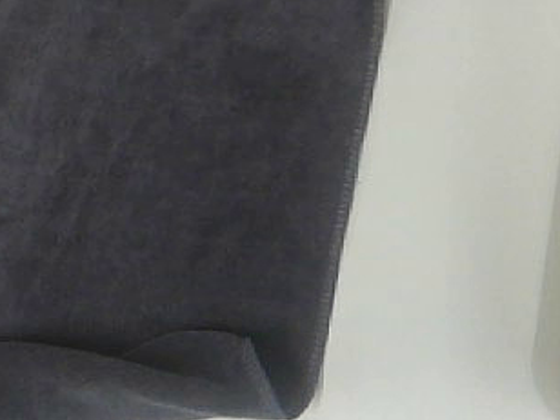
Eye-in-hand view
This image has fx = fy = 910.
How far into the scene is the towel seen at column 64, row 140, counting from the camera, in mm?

approximately 478 mm

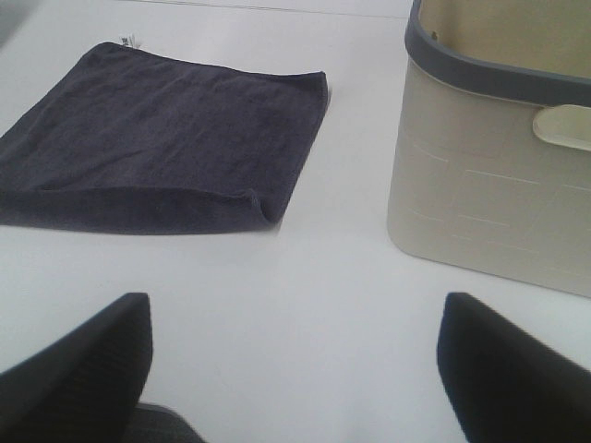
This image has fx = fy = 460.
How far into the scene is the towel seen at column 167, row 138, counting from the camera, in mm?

approximately 518 mm

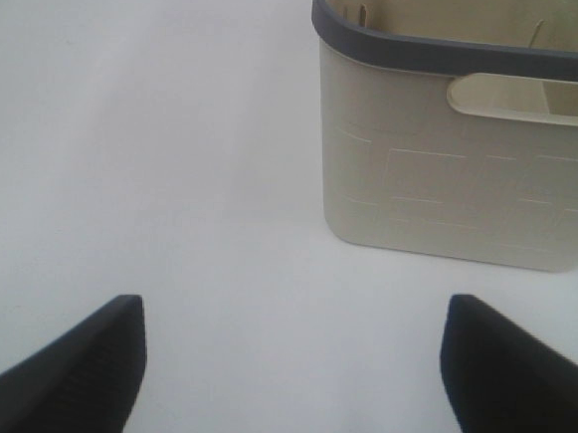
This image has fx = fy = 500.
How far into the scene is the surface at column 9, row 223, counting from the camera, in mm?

approximately 440 mm

